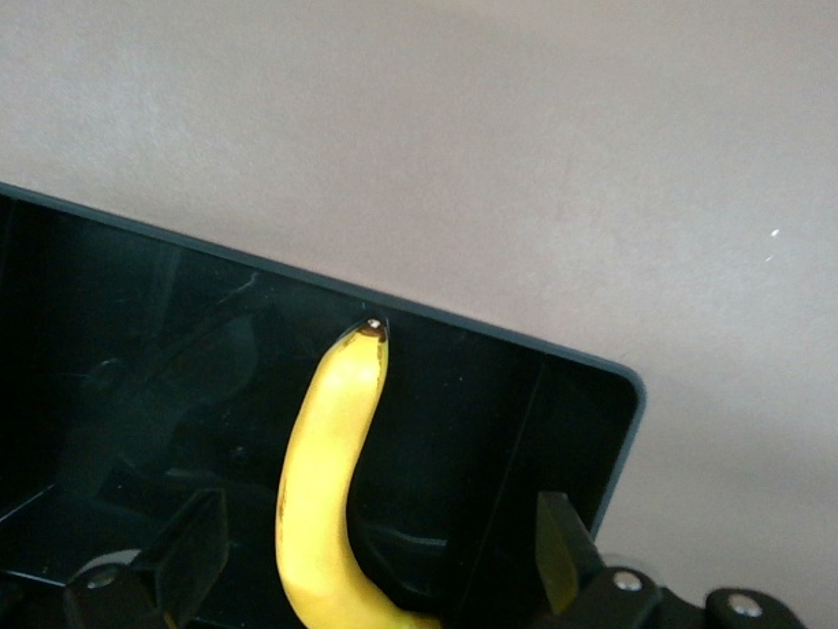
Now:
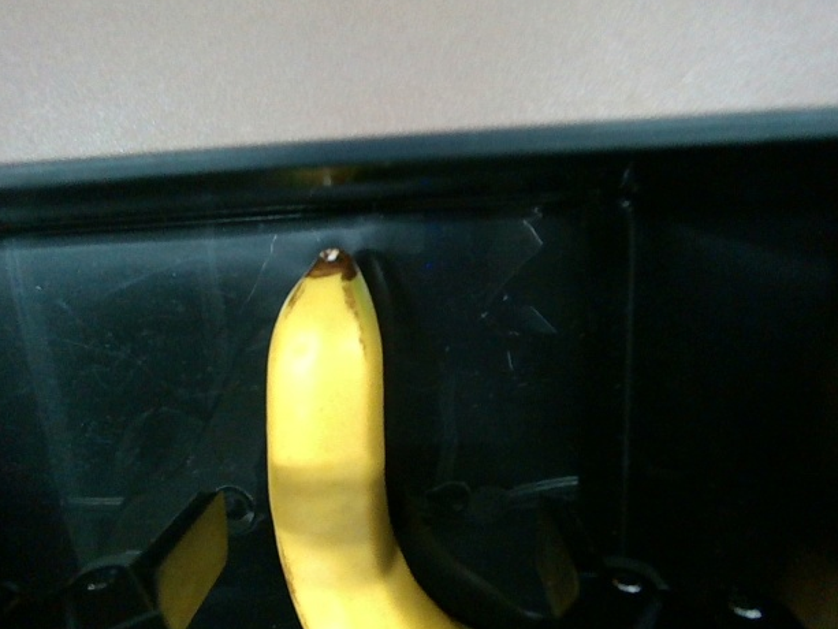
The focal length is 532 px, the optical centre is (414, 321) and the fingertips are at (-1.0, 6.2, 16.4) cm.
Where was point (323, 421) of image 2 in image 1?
[341, 418]
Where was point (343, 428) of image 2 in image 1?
[351, 426]
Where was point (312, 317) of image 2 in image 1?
[355, 356]
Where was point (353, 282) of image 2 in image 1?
[383, 344]
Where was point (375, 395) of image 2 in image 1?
[372, 413]
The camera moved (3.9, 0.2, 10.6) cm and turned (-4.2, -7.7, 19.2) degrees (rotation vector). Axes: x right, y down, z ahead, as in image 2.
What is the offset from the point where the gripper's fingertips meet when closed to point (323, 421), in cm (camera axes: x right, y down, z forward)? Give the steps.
Same point in image 1: (341, 418)
Lens distortion: small
Corrected for the turn = (341, 418) rotated by (4.2, 7.7, -19.2) degrees = (441, 385)
Shift in x = 441 - 323 = 118 px
Pixels from centre = 441 - 414 = 27 px
Depth = (focal length · move right - pixels from centre · move ahead) / shift = (532 · 3.9 - 27 · 10.6) / 118 = (2074.8 - 286.2) / 118 = 1788.6 / 118 = 15.2 cm
Right of the camera = (x - centre x) · depth / focal length = (323 - 414) · 15.2 / 532 = -2.6 cm
Down from the camera = (y - centre y) · depth / focal length = (421 - 321) · 15.2 / 532 = 2.9 cm
Offset = (right, down, depth) - fingertips = (-2.6, 2.9, 15.2) - (-1.0, 6.2, 16.4) = (-1.6, -3.3, -1.2) cm
Would closing now pinch that exact spot? no
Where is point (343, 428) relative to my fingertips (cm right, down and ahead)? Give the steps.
Same point in image 1: (351, 426)
Lens distortion: small
Corrected for the turn = (351, 426) rotated by (4.2, 7.7, -19.2) degrees = (453, 389)
Shift in x = 453 - 343 = 110 px
Pixels from centre = 453 - 414 = 39 px
Depth = (focal length · move right - pixels from centre · move ahead) / shift = (532 · 3.9 - 39 · 10.6) / 110 = (2074.8 - 413.4) / 110 = 1661.4 / 110 = 15.1 cm
Right of the camera = (x - centre x) · depth / focal length = (343 - 414) · 15.1 / 532 = -2.0 cm
Down from the camera = (y - centre y) · depth / focal length = (428 - 321) · 15.1 / 532 = 3.0 cm
Offset = (right, down, depth) - fingertips = (-2.0, 3.0, 15.1) - (-1.0, 6.2, 16.4) = (-1.0, -3.2, -1.3) cm
Would closing now pinch that exact spot? no
